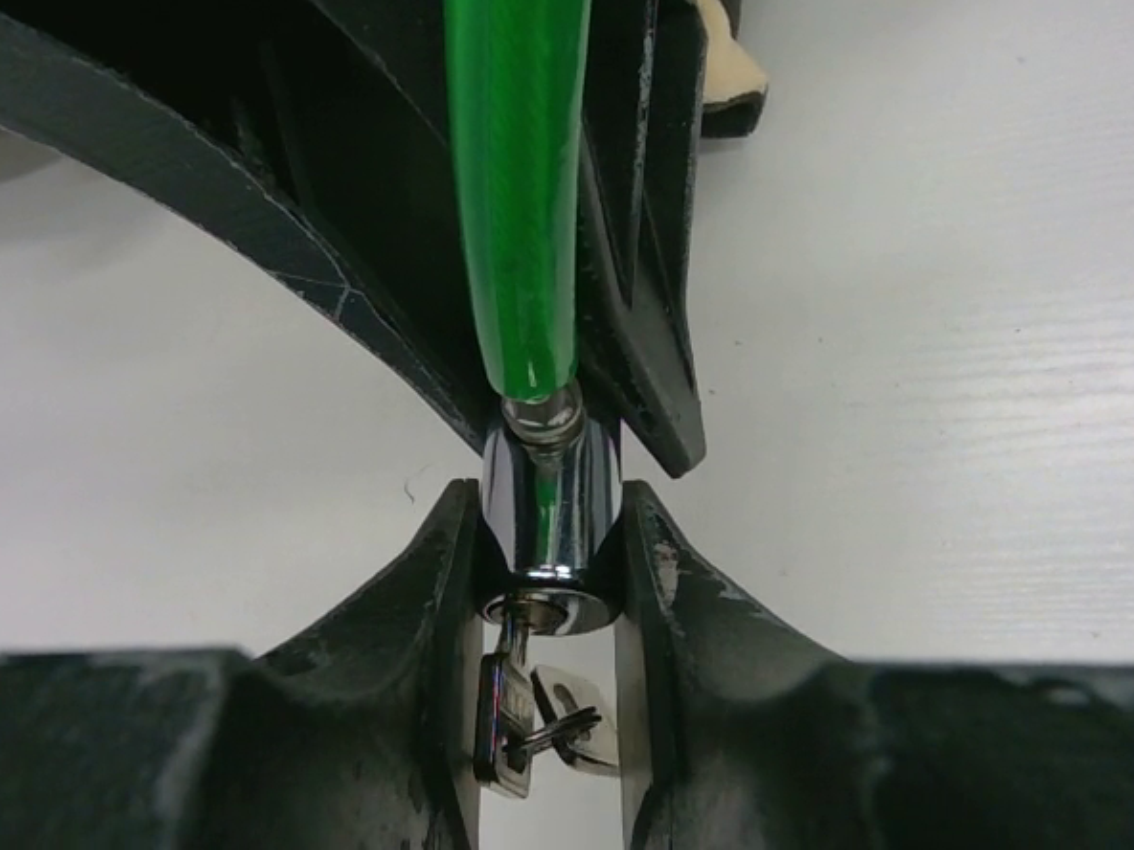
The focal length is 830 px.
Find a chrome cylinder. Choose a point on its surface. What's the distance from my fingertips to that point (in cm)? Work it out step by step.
Where the fingertips would meet: at (555, 497), depth: about 14.9 cm
Chrome cylinder: at (550, 485), depth: about 11.5 cm
Ahead = object depth - fingertip depth = 11.5 - 14.9 = -3.4 cm
Right of the fingertips: about 0.0 cm
Down from the fingertips: about -0.6 cm
Straight-line distance = sqrt(ahead^2 + right^2 + down^2) = sqrt((-3.4)^2 + 0.0^2 + (-0.6)^2) = 3.5 cm
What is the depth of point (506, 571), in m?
0.11
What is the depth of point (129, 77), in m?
0.09
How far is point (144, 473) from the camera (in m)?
0.42
